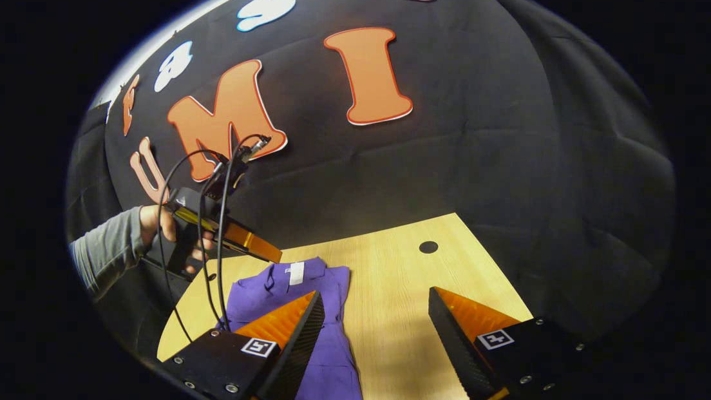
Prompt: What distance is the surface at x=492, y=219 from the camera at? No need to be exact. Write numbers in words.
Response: Six hundred forty-four millimetres.

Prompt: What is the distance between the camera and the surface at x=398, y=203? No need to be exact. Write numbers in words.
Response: Six hundred thirty-eight millimetres.

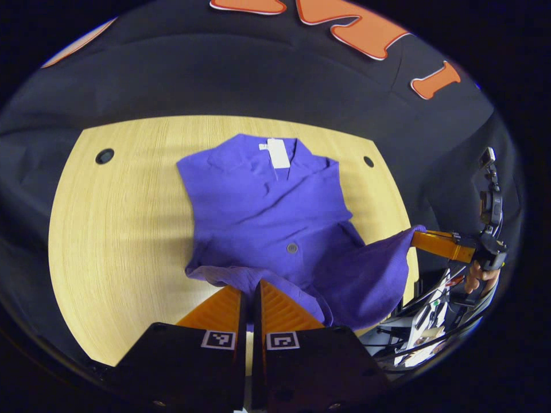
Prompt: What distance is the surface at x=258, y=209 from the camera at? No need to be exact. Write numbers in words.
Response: Three hundred eighty-three millimetres.

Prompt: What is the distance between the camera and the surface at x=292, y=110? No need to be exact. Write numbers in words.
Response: Four hundred ninety-eight millimetres.

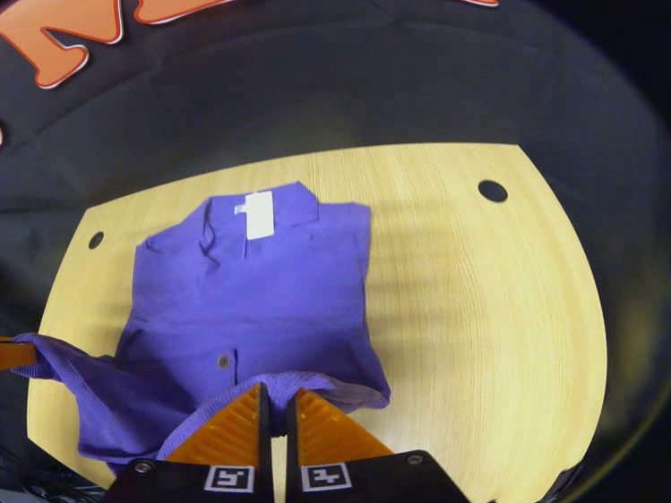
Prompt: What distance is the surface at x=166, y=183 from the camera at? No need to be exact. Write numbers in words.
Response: Five hundred ninety-one millimetres.

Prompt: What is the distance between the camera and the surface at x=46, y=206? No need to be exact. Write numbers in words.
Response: Four hundred ninety-eight millimetres.

